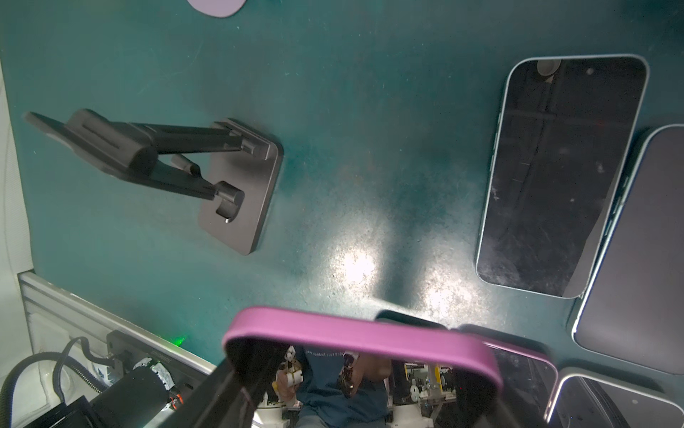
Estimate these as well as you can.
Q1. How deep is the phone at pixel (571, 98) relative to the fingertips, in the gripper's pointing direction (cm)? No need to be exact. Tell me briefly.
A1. Still 10 cm.

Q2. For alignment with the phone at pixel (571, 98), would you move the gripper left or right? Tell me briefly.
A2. Right!

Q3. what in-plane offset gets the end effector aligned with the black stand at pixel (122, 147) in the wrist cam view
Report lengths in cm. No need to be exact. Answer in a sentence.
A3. The move is 12 cm to the left and 6 cm up.

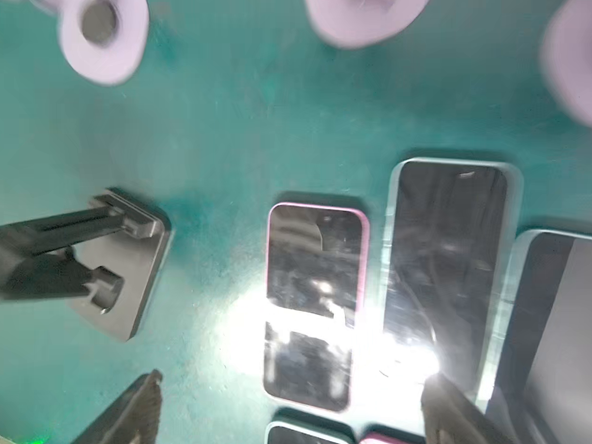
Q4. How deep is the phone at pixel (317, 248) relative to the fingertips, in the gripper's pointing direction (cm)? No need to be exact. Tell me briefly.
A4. Still 14 cm.

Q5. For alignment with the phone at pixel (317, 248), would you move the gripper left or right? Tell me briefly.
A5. Right!

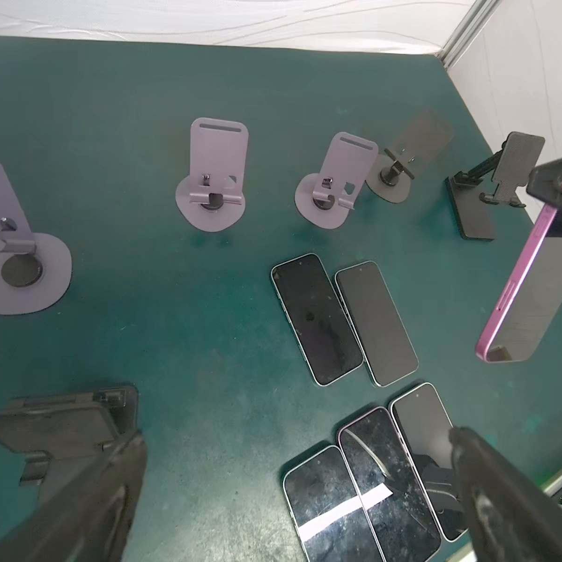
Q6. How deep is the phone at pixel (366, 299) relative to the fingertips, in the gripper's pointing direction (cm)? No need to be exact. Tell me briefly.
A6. Still 30 cm.

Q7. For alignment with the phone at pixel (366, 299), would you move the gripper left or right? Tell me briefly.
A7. Right!

